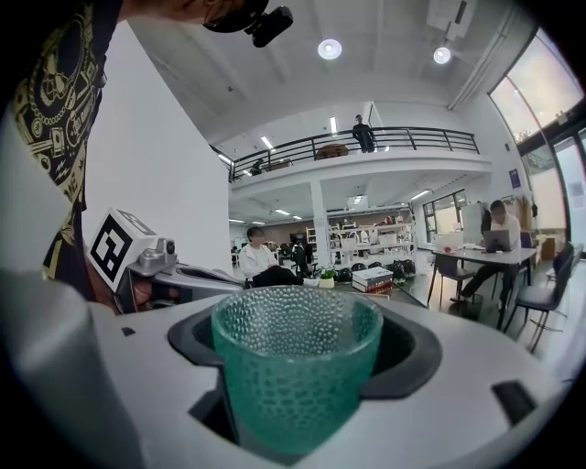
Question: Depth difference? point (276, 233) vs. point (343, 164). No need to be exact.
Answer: 5.4 m

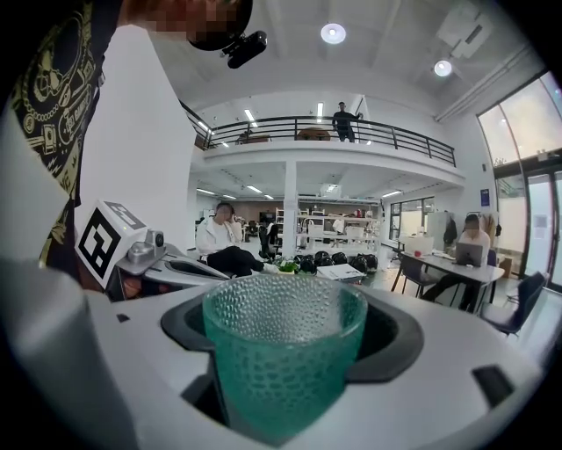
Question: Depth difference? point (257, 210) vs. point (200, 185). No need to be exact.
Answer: 1.8 m

